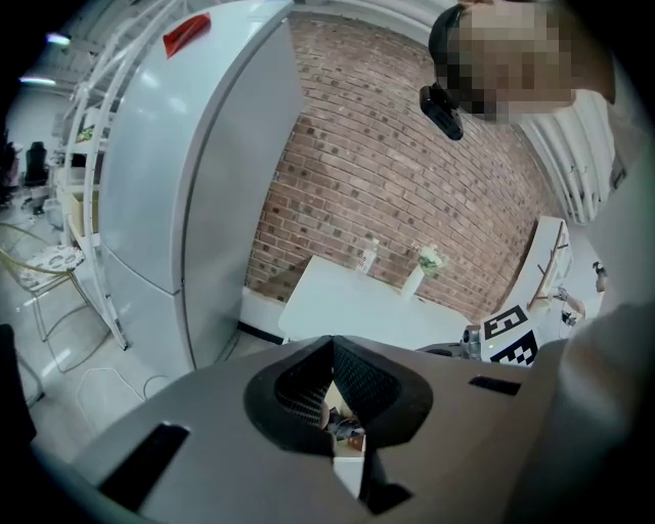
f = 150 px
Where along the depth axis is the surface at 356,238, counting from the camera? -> 85.4 centimetres.
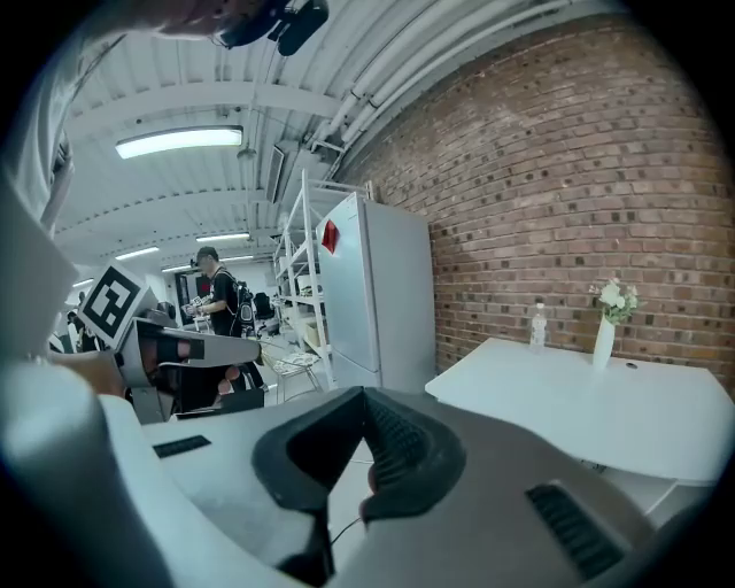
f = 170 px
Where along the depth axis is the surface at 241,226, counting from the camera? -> 368.6 centimetres.
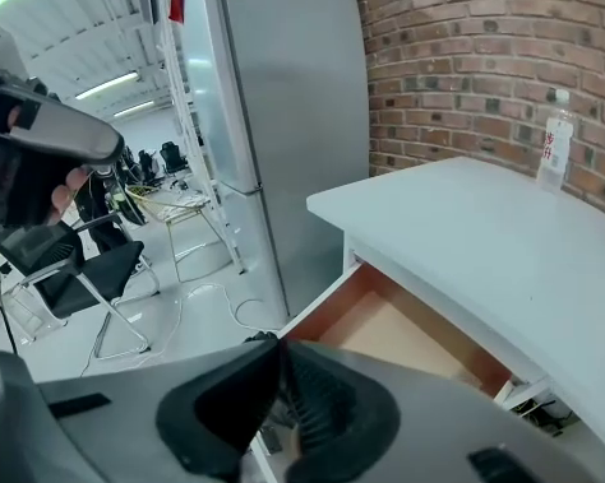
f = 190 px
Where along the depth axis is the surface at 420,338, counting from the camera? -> 29.0 centimetres.
